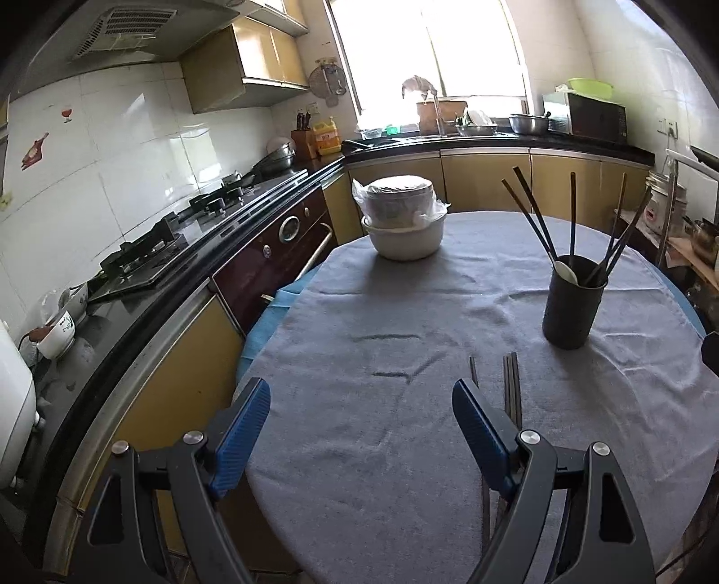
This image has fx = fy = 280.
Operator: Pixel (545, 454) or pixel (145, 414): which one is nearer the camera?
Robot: pixel (545, 454)
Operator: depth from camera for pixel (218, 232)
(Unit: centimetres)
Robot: 47.4
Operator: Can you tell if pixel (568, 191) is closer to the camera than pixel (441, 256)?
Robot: No.
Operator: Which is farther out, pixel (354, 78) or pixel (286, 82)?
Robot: pixel (354, 78)
